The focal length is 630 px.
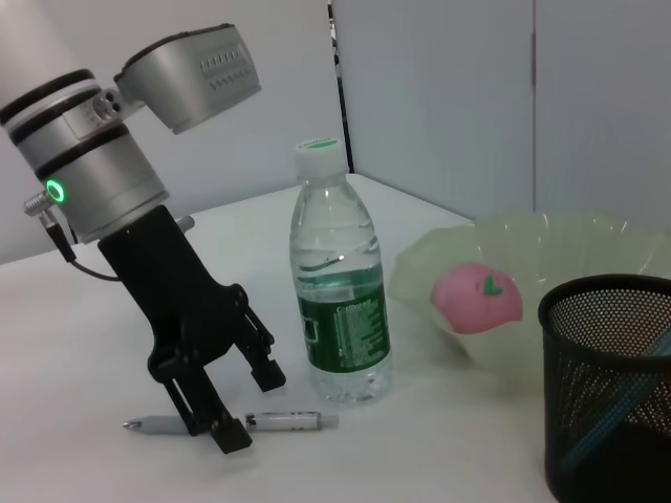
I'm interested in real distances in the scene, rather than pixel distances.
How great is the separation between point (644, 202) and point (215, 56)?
1.180 feet

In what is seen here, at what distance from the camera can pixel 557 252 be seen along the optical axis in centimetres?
55.0

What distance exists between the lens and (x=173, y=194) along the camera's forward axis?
0.895 meters

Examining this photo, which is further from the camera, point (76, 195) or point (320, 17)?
point (320, 17)

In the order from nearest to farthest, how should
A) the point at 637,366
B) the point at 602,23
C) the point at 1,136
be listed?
the point at 637,366
the point at 602,23
the point at 1,136

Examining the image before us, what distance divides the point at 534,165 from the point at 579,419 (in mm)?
355

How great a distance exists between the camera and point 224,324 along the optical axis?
1.286ft

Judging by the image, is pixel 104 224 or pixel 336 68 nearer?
pixel 104 224

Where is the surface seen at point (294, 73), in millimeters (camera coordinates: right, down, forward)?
(-69, -254, 902)

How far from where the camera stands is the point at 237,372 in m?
0.498

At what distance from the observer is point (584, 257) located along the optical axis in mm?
539

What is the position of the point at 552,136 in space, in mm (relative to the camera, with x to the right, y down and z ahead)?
(190, -106, 580)

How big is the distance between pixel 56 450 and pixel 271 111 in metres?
0.586

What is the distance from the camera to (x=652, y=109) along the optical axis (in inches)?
18.87

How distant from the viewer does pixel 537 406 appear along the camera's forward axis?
0.416m

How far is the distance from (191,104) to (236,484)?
0.223 m

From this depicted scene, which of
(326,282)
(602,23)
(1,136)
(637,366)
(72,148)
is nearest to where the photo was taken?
(637,366)

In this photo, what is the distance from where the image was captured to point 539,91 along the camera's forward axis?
1.898ft

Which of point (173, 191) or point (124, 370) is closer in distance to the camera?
point (124, 370)

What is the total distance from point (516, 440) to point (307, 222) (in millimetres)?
184

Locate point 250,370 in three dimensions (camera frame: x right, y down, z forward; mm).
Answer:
(-72, 92, 497)

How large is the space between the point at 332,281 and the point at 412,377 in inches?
4.41

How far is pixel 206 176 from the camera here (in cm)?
90.3
